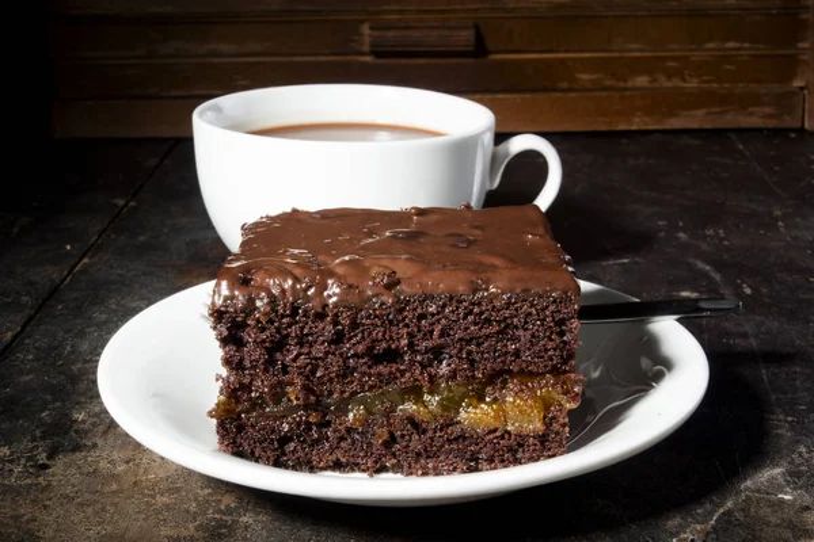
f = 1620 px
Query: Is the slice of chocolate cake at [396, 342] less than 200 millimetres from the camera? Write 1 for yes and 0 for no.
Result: 0
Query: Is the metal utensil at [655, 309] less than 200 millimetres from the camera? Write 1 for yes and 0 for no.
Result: 0
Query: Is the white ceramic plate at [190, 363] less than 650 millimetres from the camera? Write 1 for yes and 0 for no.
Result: 1
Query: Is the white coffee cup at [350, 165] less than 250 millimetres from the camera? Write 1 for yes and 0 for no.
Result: 0
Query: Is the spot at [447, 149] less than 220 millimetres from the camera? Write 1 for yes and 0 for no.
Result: 0
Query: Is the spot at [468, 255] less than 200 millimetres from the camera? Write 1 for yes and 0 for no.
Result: 0
